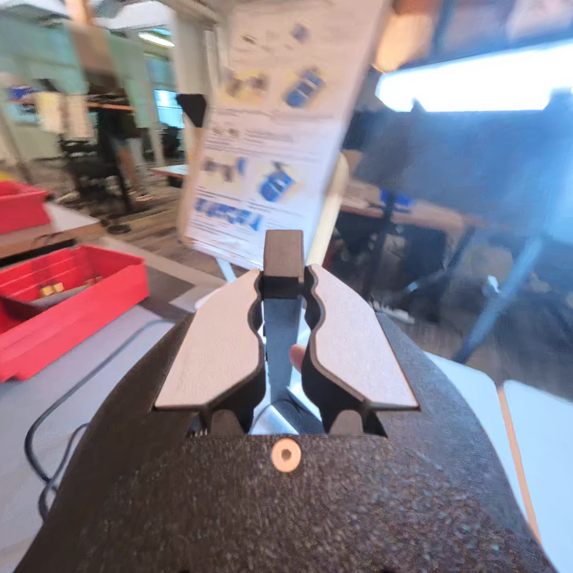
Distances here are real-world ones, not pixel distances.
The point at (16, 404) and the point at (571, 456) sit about 82.3 cm from each other.
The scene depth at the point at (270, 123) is 41.7 cm.
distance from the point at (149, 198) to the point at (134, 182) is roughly 31.7 cm
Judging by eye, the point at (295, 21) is 39.8 cm from the camera.
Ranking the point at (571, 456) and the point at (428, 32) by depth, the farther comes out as the point at (428, 32).
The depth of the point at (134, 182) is 350.5 cm.
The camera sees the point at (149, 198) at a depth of 379.4 cm.
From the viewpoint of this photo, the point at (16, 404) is 36.9 cm away.
